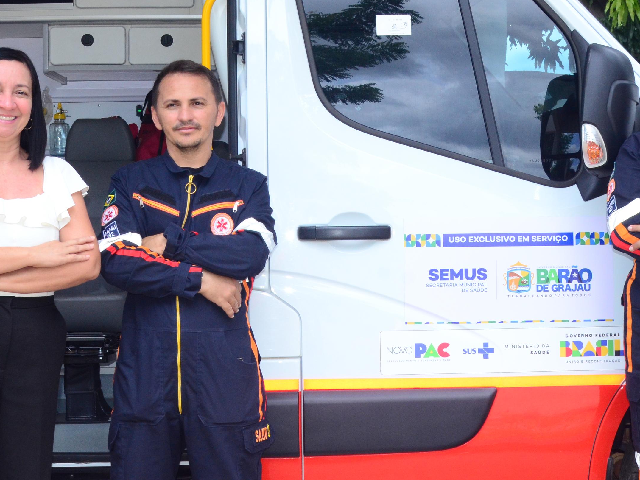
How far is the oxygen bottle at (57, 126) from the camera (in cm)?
506.6
